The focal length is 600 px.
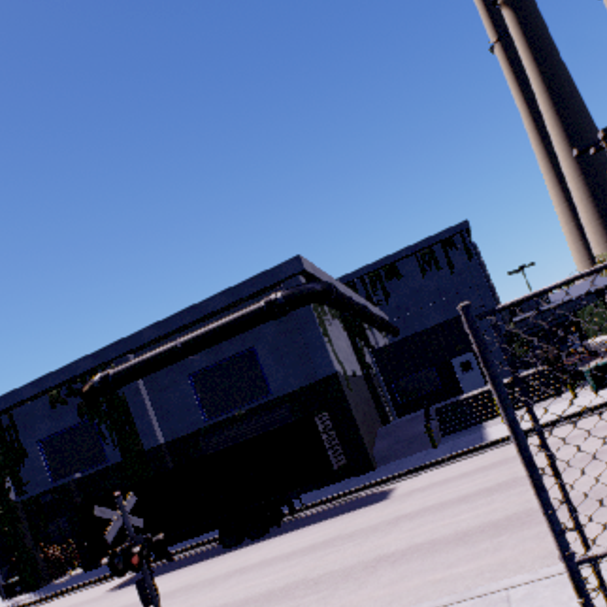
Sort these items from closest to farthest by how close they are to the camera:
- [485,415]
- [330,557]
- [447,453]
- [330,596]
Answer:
[330,596] → [330,557] → [447,453] → [485,415]

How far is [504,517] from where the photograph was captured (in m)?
11.7

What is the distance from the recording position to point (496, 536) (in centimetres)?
1058

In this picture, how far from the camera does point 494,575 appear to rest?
28.1 feet

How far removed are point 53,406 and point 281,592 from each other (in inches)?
965

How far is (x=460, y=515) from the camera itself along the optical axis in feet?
43.4

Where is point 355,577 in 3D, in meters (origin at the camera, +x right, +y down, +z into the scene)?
(1.02, 5.43, 11.23)

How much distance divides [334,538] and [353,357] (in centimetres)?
2170

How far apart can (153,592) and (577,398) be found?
2226cm

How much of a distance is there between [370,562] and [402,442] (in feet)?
63.1

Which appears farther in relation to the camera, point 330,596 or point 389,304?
point 389,304

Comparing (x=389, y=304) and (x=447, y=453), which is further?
(x=389, y=304)

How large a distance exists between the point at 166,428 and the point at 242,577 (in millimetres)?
16502

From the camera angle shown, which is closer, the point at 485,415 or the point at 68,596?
the point at 68,596

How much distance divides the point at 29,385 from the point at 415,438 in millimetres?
20775

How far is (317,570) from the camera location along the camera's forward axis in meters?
13.0

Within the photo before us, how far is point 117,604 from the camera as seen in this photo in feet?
60.4

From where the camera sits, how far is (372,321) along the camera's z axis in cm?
4223

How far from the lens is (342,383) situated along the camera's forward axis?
1116 inches

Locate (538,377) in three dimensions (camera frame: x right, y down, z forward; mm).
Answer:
(12705, 4230, 32628)

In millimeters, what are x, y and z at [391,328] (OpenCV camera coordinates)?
(7438, 2505, 51673)

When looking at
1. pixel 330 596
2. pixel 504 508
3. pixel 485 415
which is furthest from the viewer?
pixel 485 415

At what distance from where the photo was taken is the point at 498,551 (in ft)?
31.7
